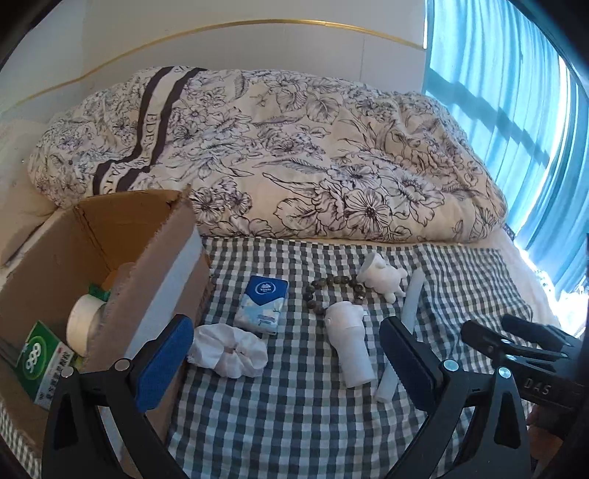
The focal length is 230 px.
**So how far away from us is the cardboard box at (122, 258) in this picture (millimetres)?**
294 millimetres

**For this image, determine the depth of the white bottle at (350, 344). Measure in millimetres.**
227 millimetres

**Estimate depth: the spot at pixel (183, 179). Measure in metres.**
0.396 metres

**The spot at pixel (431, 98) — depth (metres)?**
0.490 metres

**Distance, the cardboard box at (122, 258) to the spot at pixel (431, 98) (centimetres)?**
90.9 centimetres

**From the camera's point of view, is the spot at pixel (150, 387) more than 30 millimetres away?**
Yes

